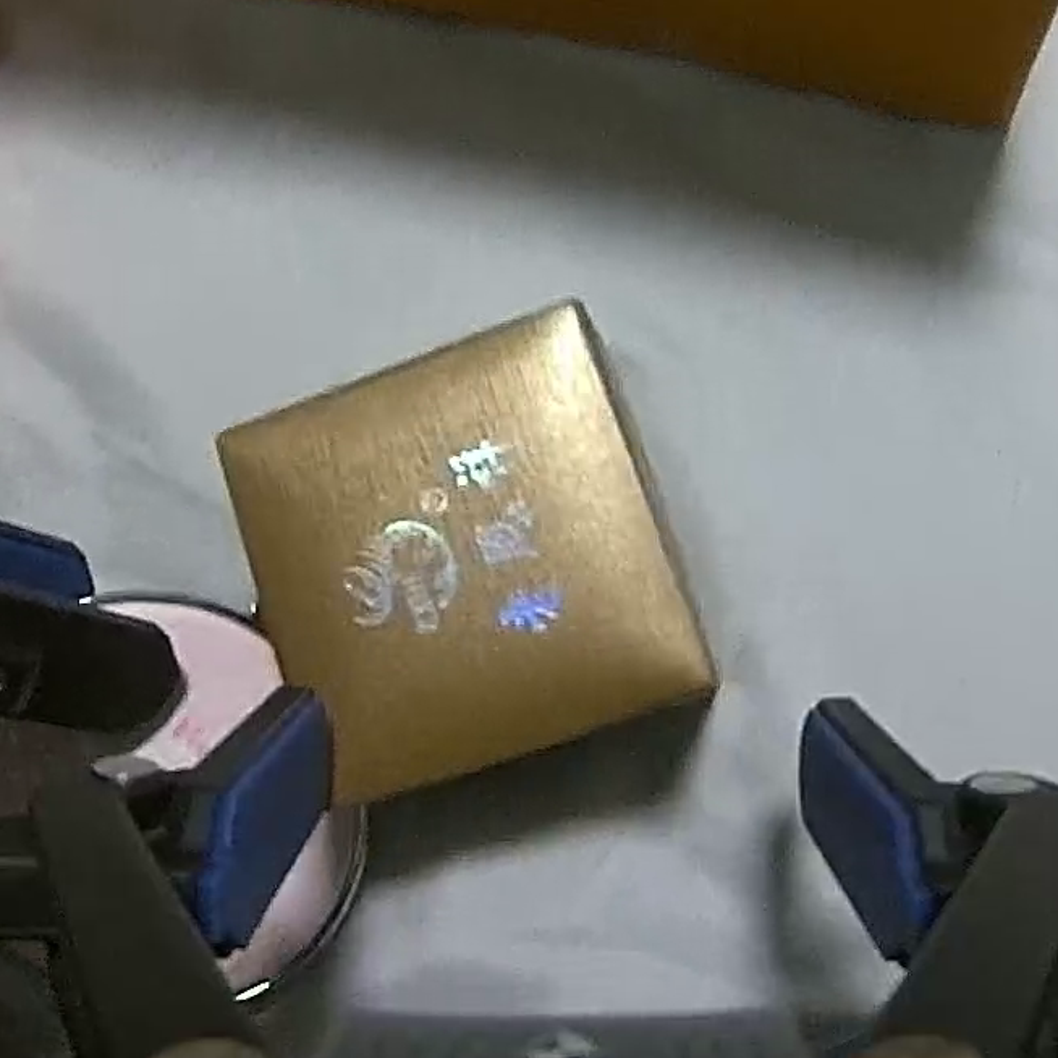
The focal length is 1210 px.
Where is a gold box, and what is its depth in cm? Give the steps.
Location: (458, 554)
Edges: (265, 628), (650, 493)
Span in the image = sqrt((650 - 265)^2 + (628 - 493)^2) = 408 px
Actual span: about 6.3 cm
Distance = focal length * actual span / span in the image = 1210 * 6.3 / 408 = 18.7 cm
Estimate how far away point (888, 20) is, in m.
0.212
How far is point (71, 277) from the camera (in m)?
0.239
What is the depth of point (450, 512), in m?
0.183
